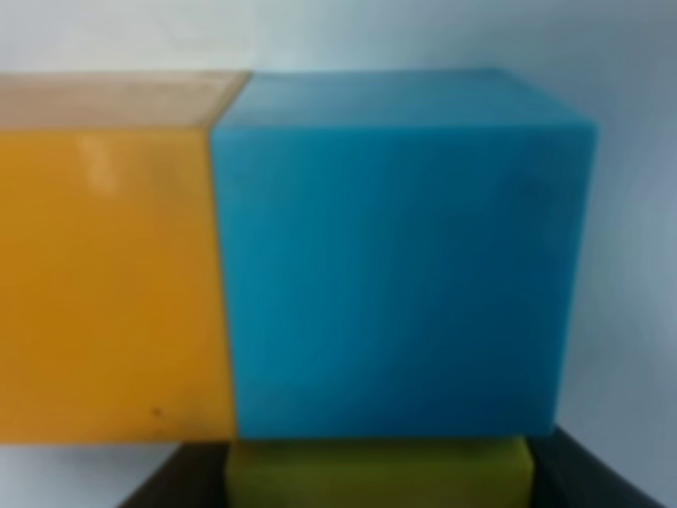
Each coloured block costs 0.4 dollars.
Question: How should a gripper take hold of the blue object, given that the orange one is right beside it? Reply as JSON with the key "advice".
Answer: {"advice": "Grip it on two opposite faces that are clear of the orange object, then lift it slowly so its neighbours are not knocked."}

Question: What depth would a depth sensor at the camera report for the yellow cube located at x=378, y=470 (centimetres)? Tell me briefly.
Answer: Maybe 9.0 cm.

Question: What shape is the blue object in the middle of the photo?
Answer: The blue object is shaped like a cube.

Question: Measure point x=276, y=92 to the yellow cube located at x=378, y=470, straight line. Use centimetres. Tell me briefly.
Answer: About 5.5 cm.

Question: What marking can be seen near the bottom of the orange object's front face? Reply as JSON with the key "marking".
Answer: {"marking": "small dark speck"}

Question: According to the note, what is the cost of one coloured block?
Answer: One coloured block costs 0.4 dollars.

